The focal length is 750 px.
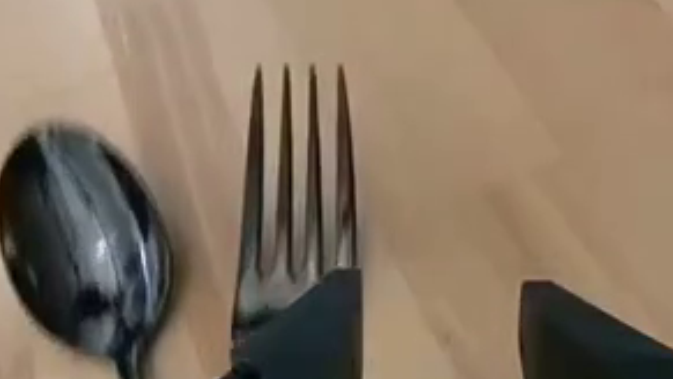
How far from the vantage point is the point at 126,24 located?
0.713 ft

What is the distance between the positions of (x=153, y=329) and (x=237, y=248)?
0.025 meters

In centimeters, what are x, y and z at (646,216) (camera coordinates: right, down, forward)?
(6.9, 0.6, 16.1)

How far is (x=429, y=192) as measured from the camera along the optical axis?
17.2cm

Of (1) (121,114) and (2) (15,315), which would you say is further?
(1) (121,114)

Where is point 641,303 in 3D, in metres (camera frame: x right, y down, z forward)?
(0.063, 0.024, 0.151)

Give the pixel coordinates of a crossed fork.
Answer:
(294, 195)

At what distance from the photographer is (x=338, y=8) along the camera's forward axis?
0.687 feet

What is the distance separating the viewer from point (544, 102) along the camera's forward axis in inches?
7.16

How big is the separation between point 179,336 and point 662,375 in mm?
112

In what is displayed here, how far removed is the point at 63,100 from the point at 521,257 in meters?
0.127

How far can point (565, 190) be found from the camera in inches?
6.60

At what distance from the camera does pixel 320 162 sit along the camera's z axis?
0.589 ft

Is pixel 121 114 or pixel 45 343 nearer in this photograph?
pixel 45 343

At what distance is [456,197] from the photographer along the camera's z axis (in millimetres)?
171

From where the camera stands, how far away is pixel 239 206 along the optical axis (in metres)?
0.178

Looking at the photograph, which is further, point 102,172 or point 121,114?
point 121,114
